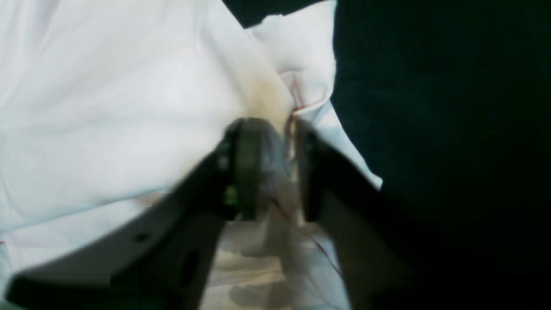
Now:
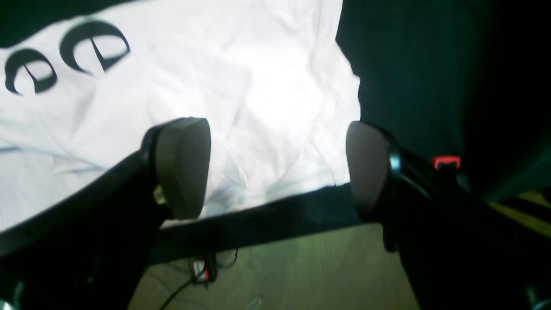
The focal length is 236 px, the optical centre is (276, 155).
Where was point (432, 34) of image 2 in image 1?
[515, 75]
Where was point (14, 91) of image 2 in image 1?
out of view
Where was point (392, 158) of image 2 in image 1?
moved
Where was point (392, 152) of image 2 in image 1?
on the gripper
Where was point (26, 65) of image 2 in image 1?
out of view
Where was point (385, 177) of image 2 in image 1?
on the gripper
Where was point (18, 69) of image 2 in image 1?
out of view
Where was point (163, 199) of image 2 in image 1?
on the gripper
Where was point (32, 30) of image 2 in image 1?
out of view
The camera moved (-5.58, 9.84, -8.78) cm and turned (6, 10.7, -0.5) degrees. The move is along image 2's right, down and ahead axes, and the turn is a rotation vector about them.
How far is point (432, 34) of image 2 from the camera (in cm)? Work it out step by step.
Match in image 1: (515, 75)
Lens distortion: small
Without the rotation = (515, 75) rotated by (-6, -10.7, 0.5) degrees = (435, 113)
Shift in y = 113 - 34 = 79 px
Pixels from centre = 113 - 155 = -42 px
Depth = (focal length * move down - pixels from centre * move ahead) / shift = (236 * 9.84 - (-42) * (-8.78)) / 79 = (2322.24 - 368.76) / 79 = 1953.48 / 79 = 24.7 cm
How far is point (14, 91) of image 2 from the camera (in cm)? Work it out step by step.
Match in image 1: out of view, so can't triangulate
Estimated depth ≈ 21.7 cm
